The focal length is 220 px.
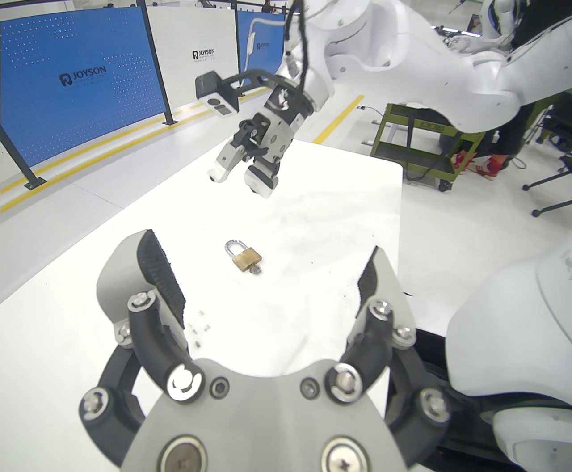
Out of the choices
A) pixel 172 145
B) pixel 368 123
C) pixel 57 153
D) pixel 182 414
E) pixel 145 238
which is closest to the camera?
pixel 182 414

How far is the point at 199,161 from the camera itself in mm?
637

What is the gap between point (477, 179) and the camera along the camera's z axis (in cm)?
192.1

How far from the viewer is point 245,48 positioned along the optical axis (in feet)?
10.31

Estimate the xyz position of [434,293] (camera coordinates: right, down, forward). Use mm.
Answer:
(849, 290, 1073)

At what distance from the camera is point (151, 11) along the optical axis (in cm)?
178.6

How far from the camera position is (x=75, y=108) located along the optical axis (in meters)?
1.59

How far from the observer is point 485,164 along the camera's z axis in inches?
74.07

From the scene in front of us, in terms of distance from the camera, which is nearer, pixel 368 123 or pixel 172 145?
pixel 172 145

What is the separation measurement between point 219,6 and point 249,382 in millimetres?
4166

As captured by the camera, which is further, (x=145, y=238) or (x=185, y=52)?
(x=185, y=52)

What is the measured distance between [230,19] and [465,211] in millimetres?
3533

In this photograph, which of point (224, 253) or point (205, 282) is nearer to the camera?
point (205, 282)

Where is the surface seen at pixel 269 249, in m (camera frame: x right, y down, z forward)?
(-0.003, 0.023, 0.418)

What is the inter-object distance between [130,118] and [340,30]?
8.345ft

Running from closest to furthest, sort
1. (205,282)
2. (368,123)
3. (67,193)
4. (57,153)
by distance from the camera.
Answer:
(205,282) < (67,193) < (57,153) < (368,123)

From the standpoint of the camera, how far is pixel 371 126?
2603 mm

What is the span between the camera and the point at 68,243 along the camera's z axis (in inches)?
47.61

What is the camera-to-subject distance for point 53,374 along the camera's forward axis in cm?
25.2

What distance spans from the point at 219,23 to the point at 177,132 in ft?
5.21

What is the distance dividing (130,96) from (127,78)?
15.6 cm

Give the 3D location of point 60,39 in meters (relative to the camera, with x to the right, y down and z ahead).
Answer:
(-1.512, -1.430, 1.308)

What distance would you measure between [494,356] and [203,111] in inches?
130.09
